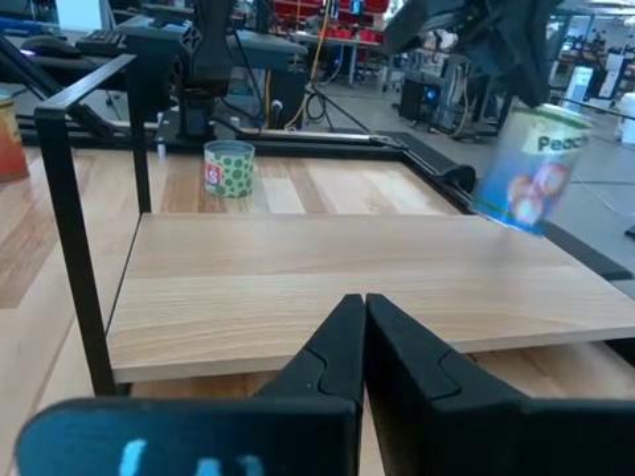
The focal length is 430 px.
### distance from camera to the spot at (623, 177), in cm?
431.4 cm

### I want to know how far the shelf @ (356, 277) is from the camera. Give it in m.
0.343 m

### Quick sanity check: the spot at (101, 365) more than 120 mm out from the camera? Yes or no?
Yes

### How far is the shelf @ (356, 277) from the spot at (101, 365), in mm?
191 mm

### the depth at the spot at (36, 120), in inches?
6.4 in

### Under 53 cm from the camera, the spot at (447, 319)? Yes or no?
Yes

